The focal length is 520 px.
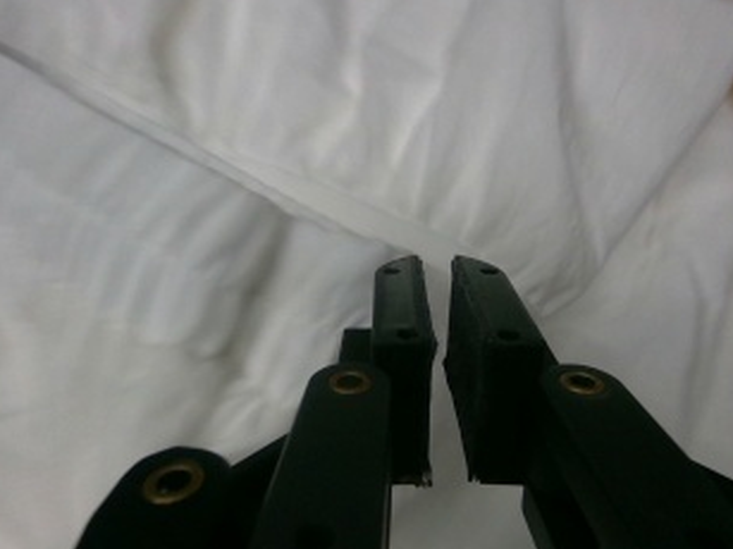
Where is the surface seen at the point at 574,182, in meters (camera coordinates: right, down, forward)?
(0.072, -0.032, 0.178)

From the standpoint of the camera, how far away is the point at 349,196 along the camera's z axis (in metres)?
0.198

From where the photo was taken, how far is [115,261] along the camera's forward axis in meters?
0.201

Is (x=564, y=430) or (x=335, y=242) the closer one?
(x=564, y=430)

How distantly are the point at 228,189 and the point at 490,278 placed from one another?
134 mm

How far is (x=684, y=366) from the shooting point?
0.138 metres

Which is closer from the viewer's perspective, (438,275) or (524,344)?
(524,344)

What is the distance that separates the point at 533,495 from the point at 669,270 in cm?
11.6

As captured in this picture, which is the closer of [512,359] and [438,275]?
[512,359]

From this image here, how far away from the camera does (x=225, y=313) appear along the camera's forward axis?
19.1cm

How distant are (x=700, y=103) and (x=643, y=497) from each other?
0.180 meters

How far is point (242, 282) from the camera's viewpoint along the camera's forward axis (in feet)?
0.633

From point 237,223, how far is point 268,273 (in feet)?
0.076

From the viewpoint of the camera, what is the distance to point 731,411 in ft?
0.460

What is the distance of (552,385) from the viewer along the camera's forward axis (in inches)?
2.78

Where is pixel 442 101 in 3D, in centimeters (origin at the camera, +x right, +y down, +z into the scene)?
(3.0, -6.7, 20.0)

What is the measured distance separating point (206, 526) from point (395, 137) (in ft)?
0.558

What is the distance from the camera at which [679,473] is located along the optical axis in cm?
5.4

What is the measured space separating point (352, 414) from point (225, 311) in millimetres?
135

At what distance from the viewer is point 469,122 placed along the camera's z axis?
0.639ft

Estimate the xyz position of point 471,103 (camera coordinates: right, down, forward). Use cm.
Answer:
(4.0, -6.5, 19.7)
